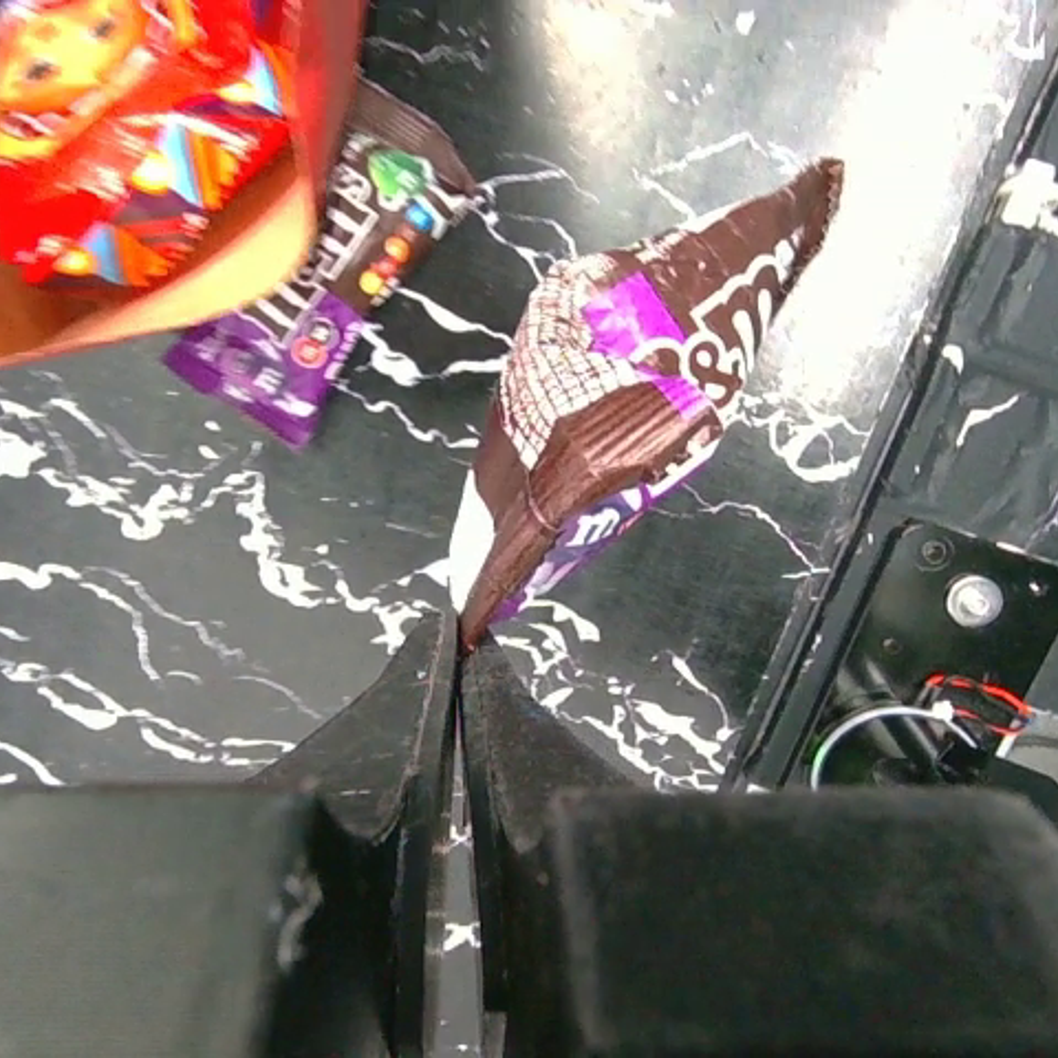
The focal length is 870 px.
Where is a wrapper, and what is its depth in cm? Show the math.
Position in the image: (272, 358)
Edge pixels: (233, 404), (425, 119)
Span in pixels = √((425 − 233)² + (404 − 119)²) = 344 px
Real span ≈ 13.1 cm
Depth = focal length × real span / span in pixels = 870 × 13.1 / 344 = 33.1 cm
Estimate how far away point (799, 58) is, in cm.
30.6
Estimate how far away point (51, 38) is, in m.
0.223
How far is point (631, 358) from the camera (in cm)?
12.1
